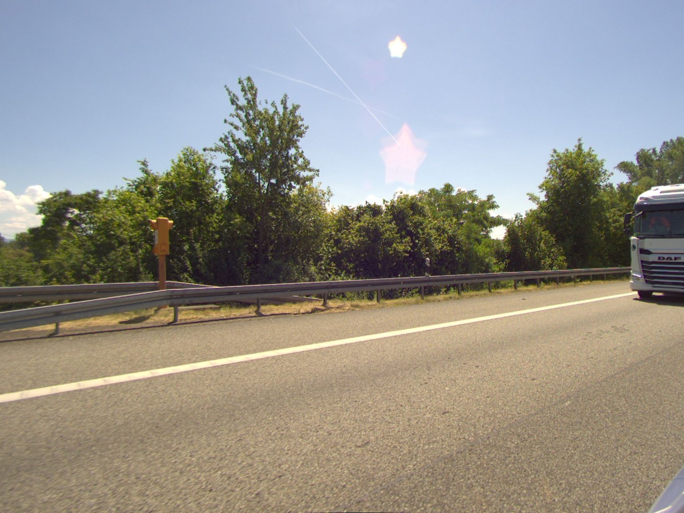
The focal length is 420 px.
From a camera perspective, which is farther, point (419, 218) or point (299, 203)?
point (419, 218)

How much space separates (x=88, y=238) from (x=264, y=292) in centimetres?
686

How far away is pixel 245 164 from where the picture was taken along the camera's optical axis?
47.3ft

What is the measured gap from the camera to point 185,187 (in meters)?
14.3

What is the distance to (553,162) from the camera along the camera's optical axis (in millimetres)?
29925

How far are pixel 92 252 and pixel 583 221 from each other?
2841 centimetres

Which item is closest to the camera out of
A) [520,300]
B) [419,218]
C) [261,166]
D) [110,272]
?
[110,272]

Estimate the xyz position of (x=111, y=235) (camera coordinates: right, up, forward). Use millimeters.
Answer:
(-6545, 587, 12393)

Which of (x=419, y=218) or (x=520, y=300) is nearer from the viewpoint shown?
(x=520, y=300)

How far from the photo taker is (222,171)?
1464 centimetres

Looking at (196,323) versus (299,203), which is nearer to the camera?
(196,323)

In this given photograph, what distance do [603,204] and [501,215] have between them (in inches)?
355

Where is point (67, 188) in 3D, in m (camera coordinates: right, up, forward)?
(-8.04, 1.92, 12.82)

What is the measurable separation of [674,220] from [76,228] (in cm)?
2124

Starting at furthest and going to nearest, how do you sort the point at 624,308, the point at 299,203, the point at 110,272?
the point at 299,203
the point at 110,272
the point at 624,308

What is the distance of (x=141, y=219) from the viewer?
12104 mm

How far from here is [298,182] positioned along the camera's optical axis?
1494 cm

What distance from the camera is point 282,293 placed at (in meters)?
10.4

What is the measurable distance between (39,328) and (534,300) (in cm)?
1253

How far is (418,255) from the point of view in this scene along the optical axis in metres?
18.5

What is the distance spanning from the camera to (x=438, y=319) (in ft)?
30.5

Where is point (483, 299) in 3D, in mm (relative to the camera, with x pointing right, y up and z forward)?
(4501, -1309, 13311)

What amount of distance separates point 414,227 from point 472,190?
6.82 metres
